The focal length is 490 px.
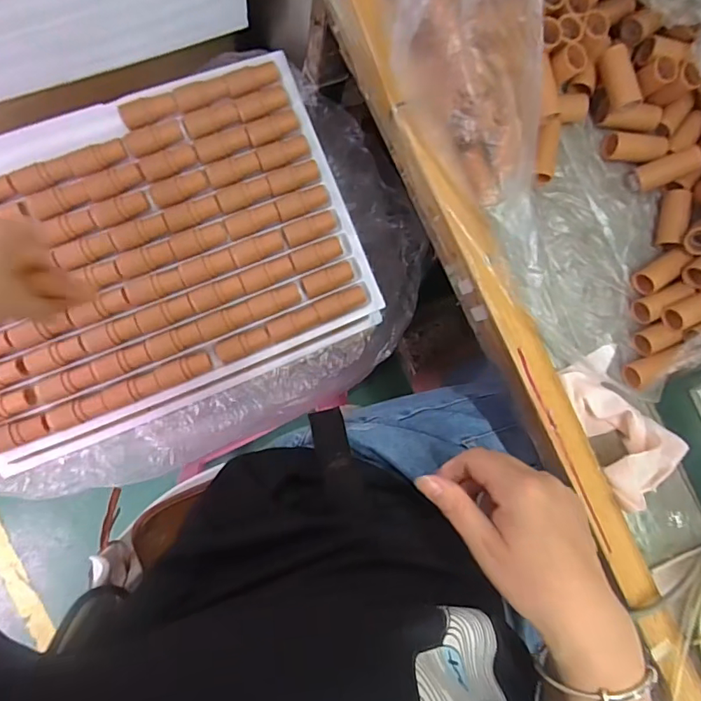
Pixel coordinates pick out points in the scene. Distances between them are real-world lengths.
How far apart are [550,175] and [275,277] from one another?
0.939 ft

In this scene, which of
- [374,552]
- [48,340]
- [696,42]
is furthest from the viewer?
[48,340]

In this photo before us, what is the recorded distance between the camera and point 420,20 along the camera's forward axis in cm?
31.3

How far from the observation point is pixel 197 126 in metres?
0.530

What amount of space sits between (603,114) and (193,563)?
17.87 inches

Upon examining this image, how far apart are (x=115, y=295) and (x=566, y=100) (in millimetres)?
454

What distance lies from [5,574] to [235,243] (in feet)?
2.915

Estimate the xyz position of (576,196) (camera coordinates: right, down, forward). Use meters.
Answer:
(0.187, -0.127, 0.409)

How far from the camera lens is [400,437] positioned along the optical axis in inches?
17.31

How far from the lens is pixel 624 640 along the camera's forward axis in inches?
11.00

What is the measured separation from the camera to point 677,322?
15.20 inches

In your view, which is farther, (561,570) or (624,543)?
(624,543)

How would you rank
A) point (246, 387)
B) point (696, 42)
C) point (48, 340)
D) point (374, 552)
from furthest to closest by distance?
point (246, 387), point (48, 340), point (696, 42), point (374, 552)

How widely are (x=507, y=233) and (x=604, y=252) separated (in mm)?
116

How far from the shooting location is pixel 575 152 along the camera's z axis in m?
0.410

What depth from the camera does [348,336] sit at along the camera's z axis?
59.2 cm

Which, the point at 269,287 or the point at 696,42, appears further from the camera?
the point at 269,287

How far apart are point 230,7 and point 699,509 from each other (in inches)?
26.89

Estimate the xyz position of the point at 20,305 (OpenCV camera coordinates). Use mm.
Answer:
(-254, -35, 380)

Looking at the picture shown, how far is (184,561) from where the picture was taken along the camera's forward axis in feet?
0.966

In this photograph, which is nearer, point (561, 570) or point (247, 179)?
point (561, 570)

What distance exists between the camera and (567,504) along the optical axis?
297 mm

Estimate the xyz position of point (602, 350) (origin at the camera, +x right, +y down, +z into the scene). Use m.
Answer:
(0.208, 0.000, 0.408)
